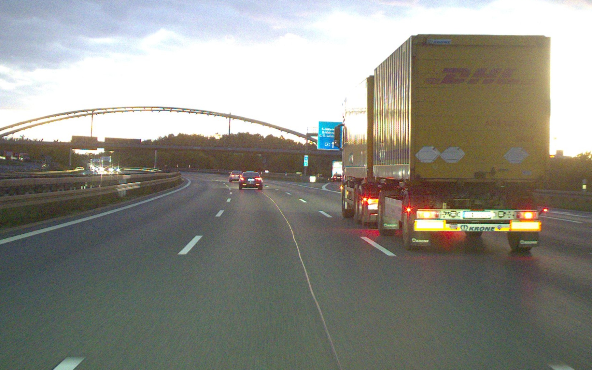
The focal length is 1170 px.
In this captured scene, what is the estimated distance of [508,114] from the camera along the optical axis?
65.8 feet

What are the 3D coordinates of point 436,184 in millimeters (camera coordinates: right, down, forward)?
(2501, -9, 20887)

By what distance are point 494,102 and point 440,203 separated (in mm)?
1976

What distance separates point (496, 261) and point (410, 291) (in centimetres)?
498

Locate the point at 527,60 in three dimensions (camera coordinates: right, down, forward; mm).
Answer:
(3970, -2114, 20068)

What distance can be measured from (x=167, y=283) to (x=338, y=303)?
9.68 ft

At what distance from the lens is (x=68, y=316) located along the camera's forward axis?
38.9ft

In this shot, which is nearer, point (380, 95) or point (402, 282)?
point (402, 282)

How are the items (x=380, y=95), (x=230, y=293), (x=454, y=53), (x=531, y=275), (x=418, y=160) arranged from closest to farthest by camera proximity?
(x=230, y=293), (x=531, y=275), (x=454, y=53), (x=418, y=160), (x=380, y=95)

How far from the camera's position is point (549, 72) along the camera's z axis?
65.9 feet

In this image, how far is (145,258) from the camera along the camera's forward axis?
1933 cm

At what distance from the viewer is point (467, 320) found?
11.7 metres

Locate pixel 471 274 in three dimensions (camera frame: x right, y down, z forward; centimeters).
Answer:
(252, 128, 1676)

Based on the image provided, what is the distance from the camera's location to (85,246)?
21903 mm

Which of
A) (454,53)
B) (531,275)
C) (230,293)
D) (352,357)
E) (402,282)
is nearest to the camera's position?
(352,357)

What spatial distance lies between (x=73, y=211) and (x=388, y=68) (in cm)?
1188

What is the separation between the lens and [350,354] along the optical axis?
9575 mm

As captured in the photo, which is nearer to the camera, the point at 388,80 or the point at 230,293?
the point at 230,293

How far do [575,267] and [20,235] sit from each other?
1218 centimetres

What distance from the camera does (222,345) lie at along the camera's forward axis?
391 inches

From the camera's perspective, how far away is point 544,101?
20.1m

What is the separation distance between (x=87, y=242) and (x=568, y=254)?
9.31 m

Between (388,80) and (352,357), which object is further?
(388,80)
